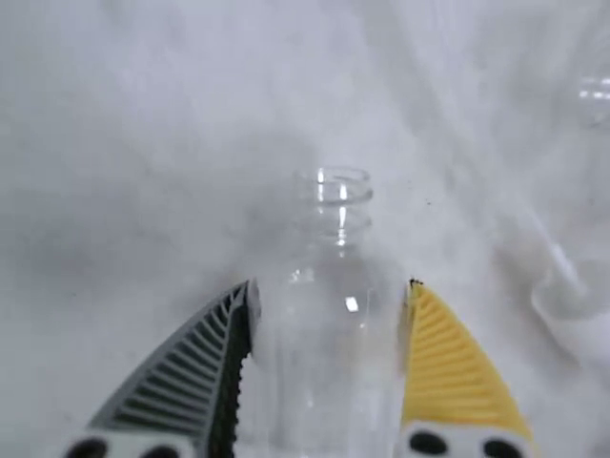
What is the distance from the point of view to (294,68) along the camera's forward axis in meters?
0.114

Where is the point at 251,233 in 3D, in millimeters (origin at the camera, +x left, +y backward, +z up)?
(17, -130, -1)

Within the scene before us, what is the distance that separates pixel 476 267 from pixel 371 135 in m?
0.052

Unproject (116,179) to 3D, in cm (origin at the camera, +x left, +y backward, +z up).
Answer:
(5.5, -12.6, 1.5)

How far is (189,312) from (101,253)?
1.29 inches

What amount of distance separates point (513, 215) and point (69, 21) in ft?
0.436

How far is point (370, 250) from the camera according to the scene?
131mm

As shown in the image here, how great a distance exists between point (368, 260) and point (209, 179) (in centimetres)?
5.3

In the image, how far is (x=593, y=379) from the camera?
0.480ft

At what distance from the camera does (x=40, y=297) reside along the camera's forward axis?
14.0cm

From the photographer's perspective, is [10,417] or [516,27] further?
[10,417]

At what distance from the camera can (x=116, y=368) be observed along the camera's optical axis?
14.9 centimetres

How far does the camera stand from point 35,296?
0.140 metres

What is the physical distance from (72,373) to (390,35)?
14.8cm

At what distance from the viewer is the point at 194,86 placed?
0.117 m

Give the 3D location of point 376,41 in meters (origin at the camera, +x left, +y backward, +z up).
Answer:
(-0.018, -0.112, 0.049)

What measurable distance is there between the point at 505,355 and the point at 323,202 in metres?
0.081

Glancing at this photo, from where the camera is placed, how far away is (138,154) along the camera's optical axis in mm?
123

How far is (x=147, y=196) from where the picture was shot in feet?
0.417
